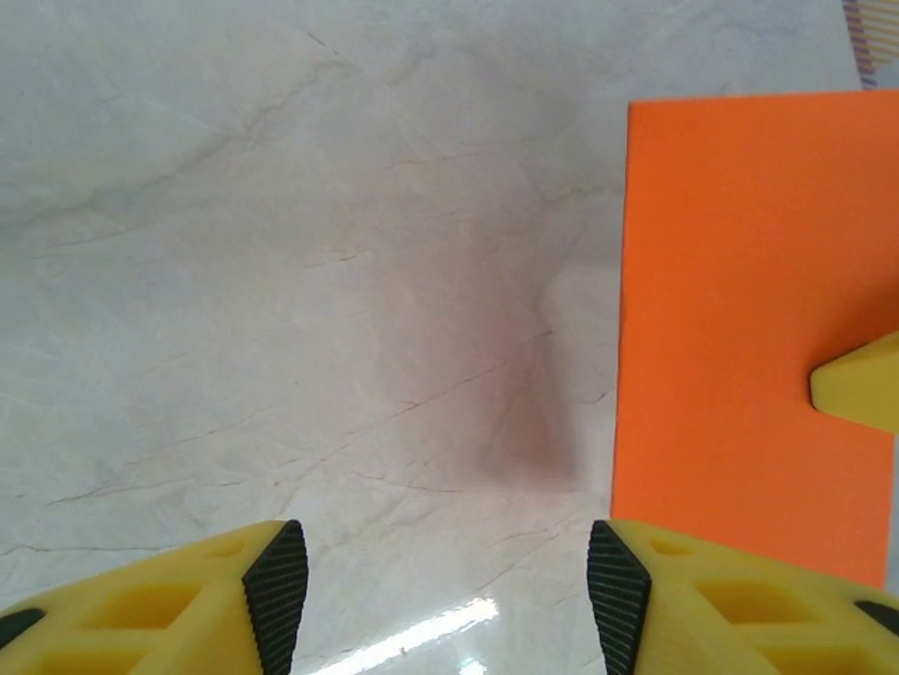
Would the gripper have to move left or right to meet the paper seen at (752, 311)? Right
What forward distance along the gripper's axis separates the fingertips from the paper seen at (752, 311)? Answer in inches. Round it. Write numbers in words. Four inches
